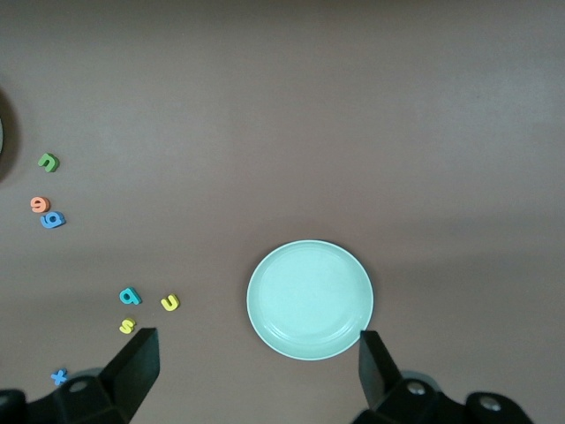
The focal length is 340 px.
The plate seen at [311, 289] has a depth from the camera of 554 mm.
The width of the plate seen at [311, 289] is 197 mm.
